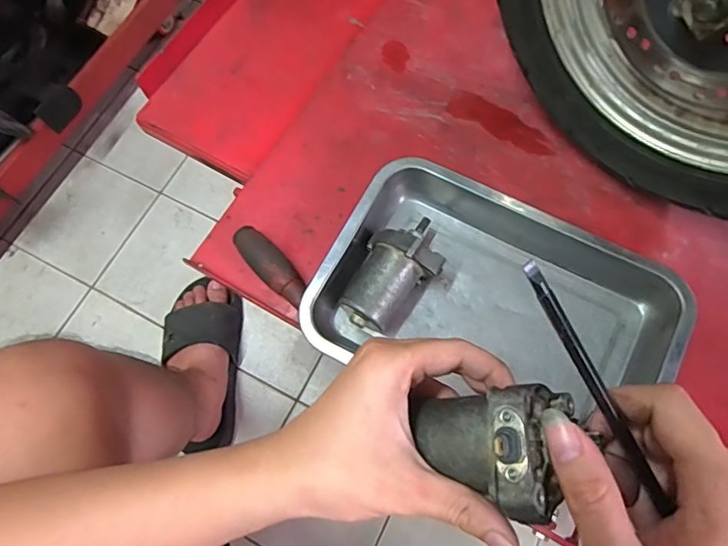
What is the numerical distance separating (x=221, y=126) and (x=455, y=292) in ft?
1.046

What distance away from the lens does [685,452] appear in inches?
8.34

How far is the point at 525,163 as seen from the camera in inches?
21.69

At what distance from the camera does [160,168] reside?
3.059 ft

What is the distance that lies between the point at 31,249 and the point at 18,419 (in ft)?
2.343

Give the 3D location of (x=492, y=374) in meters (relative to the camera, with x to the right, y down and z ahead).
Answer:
(0.069, 0.054, 0.276)

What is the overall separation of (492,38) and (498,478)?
52.7 centimetres

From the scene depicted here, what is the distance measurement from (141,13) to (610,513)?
103.9 cm

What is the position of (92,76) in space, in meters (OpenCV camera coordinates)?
(-0.474, -0.344, 0.901)

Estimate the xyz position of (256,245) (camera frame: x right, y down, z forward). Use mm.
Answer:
(-103, -27, 494)

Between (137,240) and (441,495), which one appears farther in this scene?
(137,240)

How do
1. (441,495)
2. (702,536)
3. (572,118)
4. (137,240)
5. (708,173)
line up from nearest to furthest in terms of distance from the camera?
(702,536)
(441,495)
(708,173)
(572,118)
(137,240)

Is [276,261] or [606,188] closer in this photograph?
[276,261]

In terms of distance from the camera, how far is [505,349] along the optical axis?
0.479m

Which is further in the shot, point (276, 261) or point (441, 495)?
point (276, 261)

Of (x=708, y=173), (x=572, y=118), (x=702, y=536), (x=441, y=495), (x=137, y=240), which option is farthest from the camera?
(x=137, y=240)

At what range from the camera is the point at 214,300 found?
0.813 metres

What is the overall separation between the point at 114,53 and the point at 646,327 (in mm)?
938

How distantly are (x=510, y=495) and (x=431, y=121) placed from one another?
0.440 m

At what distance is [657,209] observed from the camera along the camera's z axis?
0.538 metres

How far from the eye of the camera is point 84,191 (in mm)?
918

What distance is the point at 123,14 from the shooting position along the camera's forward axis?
0.898 metres

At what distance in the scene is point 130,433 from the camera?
349mm
